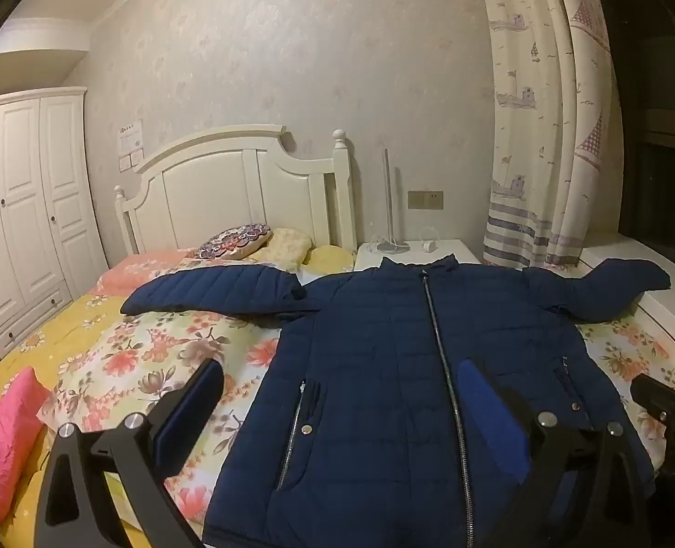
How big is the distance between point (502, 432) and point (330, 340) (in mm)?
391

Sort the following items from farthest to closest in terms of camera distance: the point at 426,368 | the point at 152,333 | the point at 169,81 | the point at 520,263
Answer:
the point at 169,81, the point at 520,263, the point at 152,333, the point at 426,368

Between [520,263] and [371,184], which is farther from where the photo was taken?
[371,184]

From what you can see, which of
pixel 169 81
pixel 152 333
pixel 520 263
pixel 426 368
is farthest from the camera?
pixel 169 81

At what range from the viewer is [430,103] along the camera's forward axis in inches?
43.48

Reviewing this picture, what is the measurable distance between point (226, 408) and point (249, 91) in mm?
1428

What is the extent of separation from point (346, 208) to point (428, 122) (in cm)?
57.6

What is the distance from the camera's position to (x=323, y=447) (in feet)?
0.886

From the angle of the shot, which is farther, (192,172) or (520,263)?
(192,172)

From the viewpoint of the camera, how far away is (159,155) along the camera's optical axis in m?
1.300

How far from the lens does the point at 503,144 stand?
2.969 ft

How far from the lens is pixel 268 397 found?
349 mm

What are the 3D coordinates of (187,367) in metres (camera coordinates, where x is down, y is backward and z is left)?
(0.142, -0.377, 0.231)

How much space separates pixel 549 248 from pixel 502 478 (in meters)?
0.692

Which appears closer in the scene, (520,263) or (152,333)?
(152,333)

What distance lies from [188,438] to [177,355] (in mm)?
390

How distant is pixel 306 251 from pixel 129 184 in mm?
1346

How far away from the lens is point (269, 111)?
1.217m

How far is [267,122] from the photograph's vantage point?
124.3cm

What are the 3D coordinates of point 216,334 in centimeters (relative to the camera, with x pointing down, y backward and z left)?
(10.5, -45.6, 21.0)

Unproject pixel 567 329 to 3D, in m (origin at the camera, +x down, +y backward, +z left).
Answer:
(0.093, -0.366, -0.398)

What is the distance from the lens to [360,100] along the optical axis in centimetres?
114.9

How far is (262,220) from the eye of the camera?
1.411 metres
